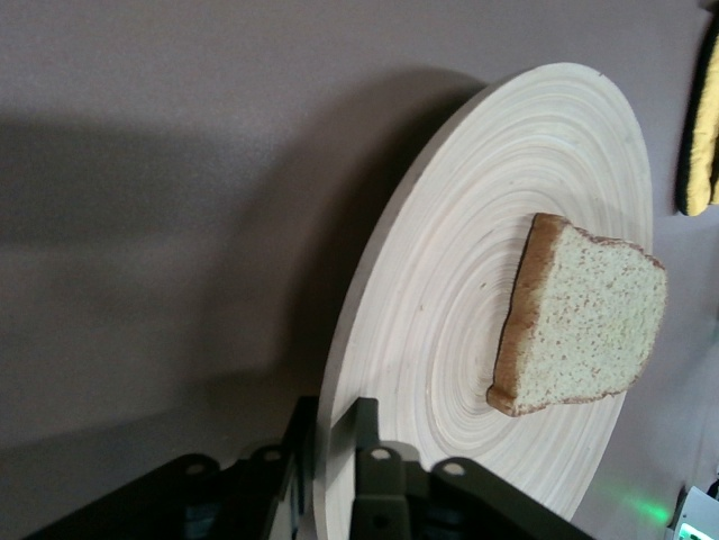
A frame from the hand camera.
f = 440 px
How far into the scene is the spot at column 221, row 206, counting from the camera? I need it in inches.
5.7

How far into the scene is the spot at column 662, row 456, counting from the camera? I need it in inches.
30.0

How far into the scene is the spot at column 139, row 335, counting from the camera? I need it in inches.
5.2

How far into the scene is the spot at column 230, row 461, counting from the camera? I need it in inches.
6.4

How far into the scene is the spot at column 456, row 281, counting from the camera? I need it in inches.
8.4

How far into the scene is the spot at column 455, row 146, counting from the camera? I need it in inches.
6.1

